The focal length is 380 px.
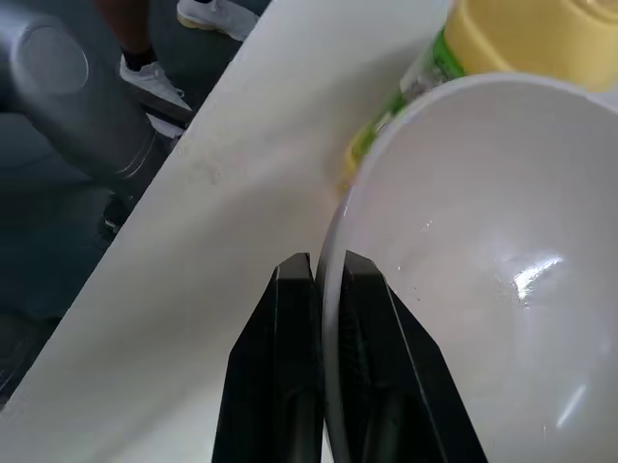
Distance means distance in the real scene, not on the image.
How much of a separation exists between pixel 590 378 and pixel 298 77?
0.289 m

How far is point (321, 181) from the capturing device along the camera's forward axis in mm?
301

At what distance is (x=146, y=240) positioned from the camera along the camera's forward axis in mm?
246

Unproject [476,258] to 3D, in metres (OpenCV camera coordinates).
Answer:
(0.063, 0.010, 0.139)

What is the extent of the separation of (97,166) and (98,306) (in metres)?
0.227

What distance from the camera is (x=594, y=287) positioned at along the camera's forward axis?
0.449ft

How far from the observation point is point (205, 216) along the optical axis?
267 mm

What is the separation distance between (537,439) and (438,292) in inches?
2.36

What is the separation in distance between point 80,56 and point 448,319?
1.253 feet

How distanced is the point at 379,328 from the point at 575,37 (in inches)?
5.30

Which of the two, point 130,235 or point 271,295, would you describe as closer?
point 271,295

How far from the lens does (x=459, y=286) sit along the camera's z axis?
0.454 ft

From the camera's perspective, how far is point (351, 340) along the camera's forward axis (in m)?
0.069

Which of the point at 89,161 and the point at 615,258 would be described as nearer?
the point at 615,258

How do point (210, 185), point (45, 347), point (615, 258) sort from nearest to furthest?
point (615, 258)
point (45, 347)
point (210, 185)

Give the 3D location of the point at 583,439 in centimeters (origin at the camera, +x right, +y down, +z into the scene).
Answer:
(9.6, 7.2, 12.9)

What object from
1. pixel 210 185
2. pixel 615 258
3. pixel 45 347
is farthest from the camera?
pixel 210 185

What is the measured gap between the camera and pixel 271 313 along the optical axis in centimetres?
7.0

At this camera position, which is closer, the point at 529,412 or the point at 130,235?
the point at 529,412

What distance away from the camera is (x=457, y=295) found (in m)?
0.138

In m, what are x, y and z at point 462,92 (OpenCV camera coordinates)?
(0.040, -0.035, 0.096)

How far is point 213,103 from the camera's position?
29.2cm

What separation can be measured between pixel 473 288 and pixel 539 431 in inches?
2.10
